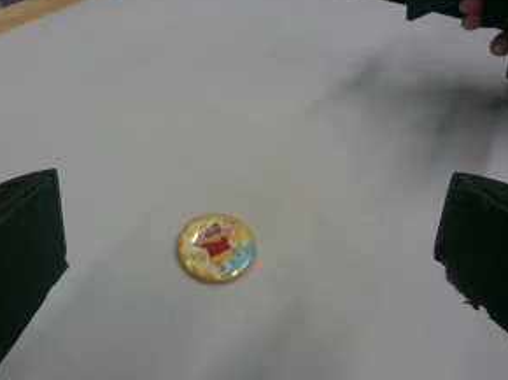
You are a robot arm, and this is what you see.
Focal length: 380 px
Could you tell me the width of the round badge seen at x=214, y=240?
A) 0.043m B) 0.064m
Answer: A
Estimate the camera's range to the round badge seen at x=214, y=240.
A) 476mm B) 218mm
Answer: B
